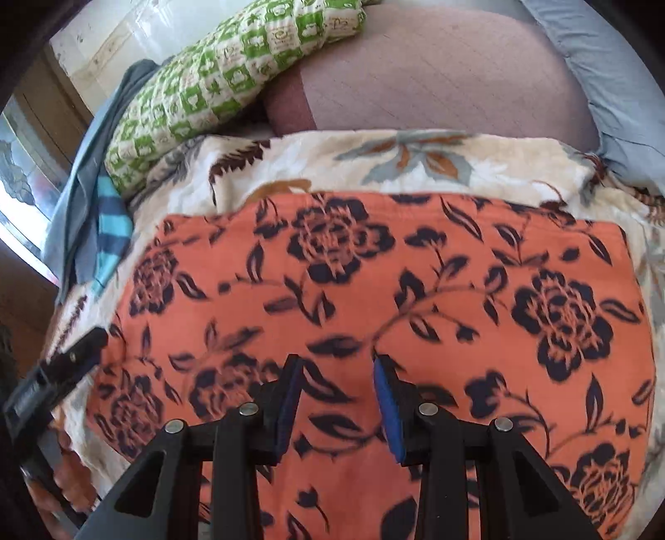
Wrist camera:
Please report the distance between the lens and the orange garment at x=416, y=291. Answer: It's 15.3 cm away.
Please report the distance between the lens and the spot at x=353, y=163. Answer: It's 25.8 cm away.
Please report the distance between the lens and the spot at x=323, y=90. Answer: It's 27.9 cm away.
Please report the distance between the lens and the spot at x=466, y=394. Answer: It's 11.7 cm away.
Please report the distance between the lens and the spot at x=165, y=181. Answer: It's 33.8 cm away.
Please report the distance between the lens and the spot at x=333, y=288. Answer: It's 16.4 cm away.
